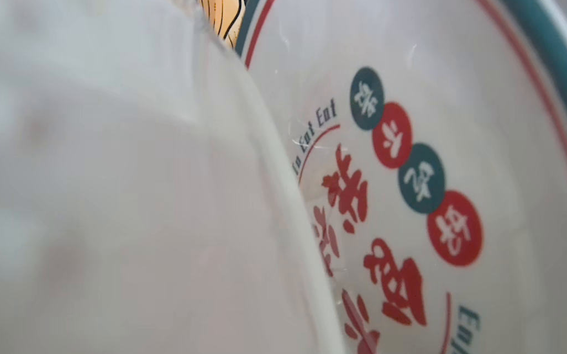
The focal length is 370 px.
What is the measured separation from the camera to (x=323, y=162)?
0.141 metres

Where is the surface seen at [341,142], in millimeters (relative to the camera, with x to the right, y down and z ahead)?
(20, -10, 129)

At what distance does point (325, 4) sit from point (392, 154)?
0.159 feet

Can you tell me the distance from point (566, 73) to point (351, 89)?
69mm

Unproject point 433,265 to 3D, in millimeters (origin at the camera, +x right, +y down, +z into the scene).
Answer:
(41, 23, 98)

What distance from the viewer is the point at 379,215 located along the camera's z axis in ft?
0.382

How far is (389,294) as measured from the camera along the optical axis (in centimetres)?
11.7

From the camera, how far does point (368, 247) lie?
0.125 metres

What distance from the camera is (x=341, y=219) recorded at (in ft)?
0.448

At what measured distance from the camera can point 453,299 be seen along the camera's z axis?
9.3cm

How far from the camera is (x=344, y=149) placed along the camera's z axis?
0.129 m

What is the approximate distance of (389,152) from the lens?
10.8 centimetres

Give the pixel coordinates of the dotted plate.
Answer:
[14,201]
